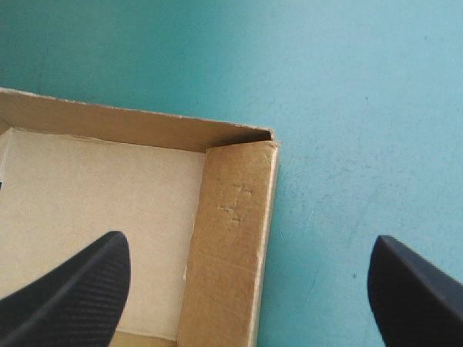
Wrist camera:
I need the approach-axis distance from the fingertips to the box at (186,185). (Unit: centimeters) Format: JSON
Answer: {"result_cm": 23.4}
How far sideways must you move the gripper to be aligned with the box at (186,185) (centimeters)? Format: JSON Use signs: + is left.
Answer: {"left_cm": 6.0}
